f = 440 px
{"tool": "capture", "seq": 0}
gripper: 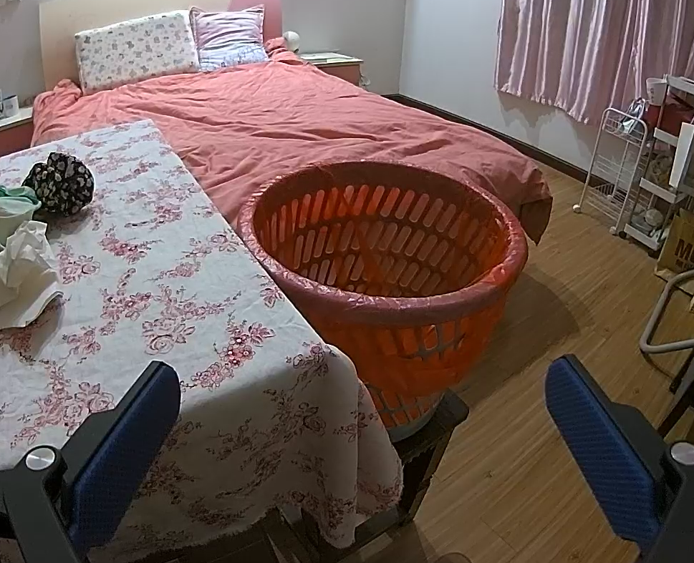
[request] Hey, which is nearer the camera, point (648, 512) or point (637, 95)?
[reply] Point (648, 512).
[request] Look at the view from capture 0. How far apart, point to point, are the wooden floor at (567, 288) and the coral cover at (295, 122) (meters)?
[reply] 1.14 meters.
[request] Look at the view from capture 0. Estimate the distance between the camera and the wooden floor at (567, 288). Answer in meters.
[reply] 1.48 meters.
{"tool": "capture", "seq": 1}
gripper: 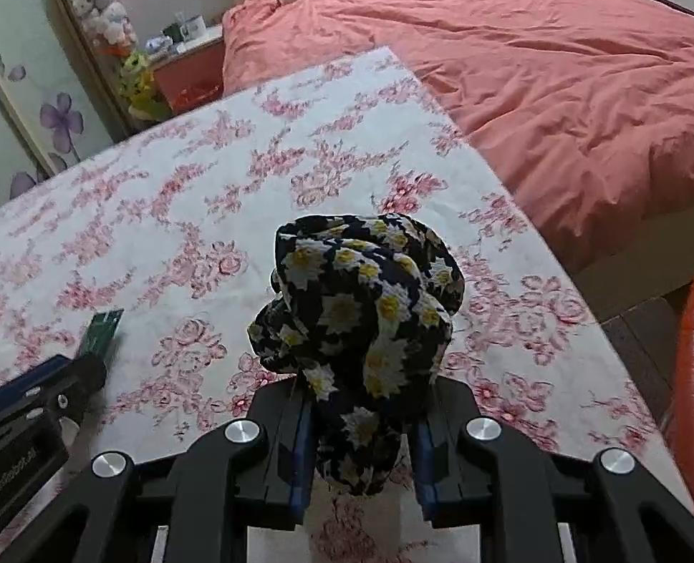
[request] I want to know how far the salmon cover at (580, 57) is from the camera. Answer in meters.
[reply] 0.77 meters.
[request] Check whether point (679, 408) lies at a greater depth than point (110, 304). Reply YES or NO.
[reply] NO.
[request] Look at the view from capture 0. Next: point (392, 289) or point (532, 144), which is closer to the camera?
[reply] Point (392, 289).
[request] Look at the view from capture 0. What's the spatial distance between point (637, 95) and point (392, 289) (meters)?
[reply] 2.01 meters.
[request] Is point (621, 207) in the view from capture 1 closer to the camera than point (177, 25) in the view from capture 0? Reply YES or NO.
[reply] YES.
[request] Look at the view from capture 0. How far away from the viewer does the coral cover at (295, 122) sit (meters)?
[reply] 1.42 meters.
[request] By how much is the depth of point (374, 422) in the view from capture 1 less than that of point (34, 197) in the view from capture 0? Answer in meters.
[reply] 0.25 meters.
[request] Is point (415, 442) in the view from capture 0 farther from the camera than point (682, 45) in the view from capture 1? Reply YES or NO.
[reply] NO.
